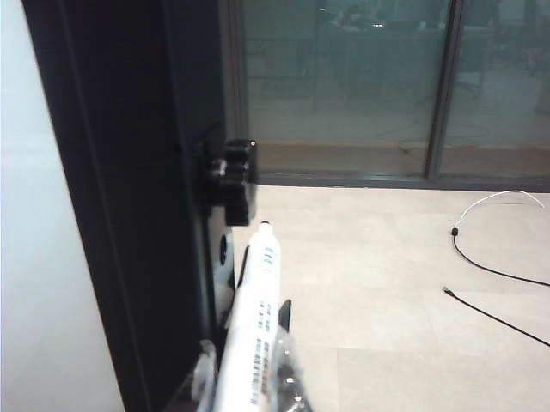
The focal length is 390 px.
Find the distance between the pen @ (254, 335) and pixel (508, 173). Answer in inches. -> Looks like 93.3 inches.
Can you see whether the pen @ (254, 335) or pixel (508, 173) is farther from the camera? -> Farther: pixel (508, 173)
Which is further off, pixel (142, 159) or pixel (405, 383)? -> Pixel (405, 383) is the farther one.
